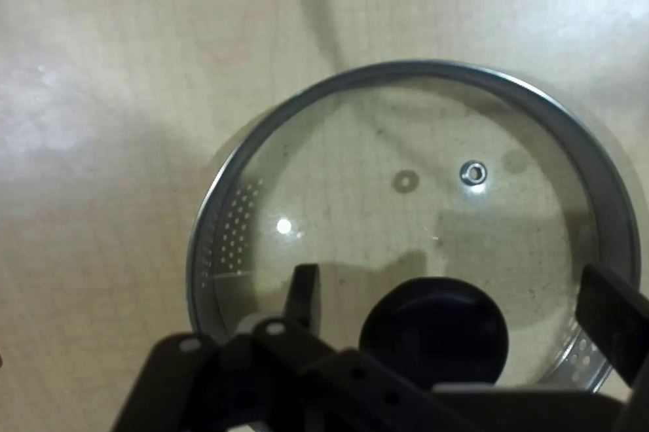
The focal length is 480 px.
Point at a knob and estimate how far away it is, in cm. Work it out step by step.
Position in the image: (435, 327)
Endpoints: (383, 298), (502, 369)
Span in pixels = sqrt((502 - 383)**2 + (369 - 298)**2) = 139 px
Physical span ~ 5.0 cm
Depth = focal length * physical span / span in pixels = 480 * 5.0 / 139 = 17.3 cm
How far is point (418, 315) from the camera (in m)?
0.17
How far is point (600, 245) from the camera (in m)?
0.25
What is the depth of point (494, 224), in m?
0.24
